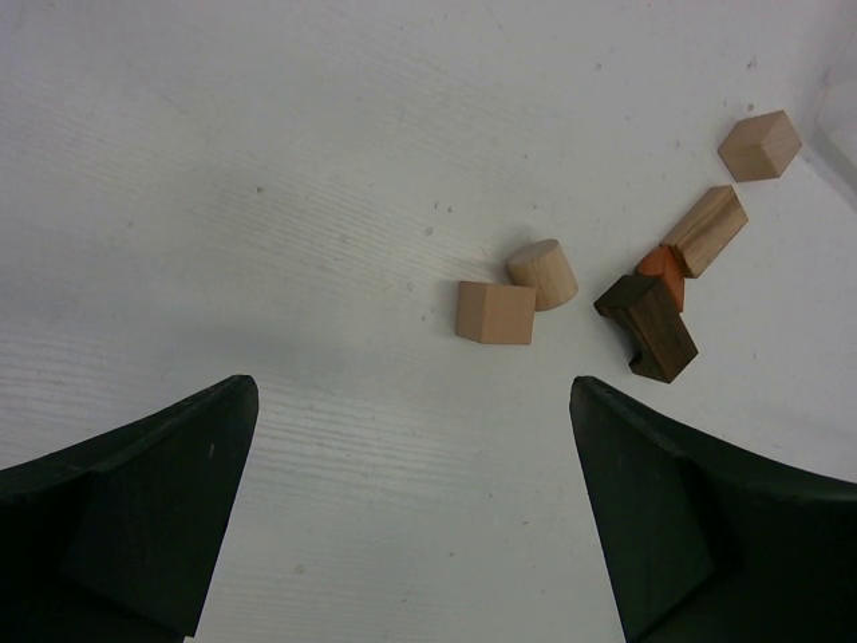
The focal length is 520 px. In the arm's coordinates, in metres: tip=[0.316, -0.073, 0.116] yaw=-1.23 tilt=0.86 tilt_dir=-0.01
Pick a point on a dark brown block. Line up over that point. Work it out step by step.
Dark brown block: pixel (638, 302)
Spot straight below the gripper: (327, 362)
Error right in the picture ≈ 0.169 m
Error up in the picture ≈ 0.030 m
Picture right, in the arm's axes = (cos(yaw), sin(yaw)) = (cos(-1.23), sin(-1.23)) = (0.334, -0.942)
Picture up, in the arm's axes = (-sin(yaw), cos(yaw)) = (0.942, 0.334)
Move = error right × picture right + error up × picture up = 0.169 × (0.334, -0.942) + 0.030 × (0.942, 0.334) = (0.085, -0.149) m
Target = tip + move = (0.316, -0.073) + (0.085, -0.149) = (0.401, -0.222) m
Distance to move = √(0.085² + (-0.149)²) = 0.172 m
Already lined up (within 0.02 m)? 0.172 ≥ 0.02, so no
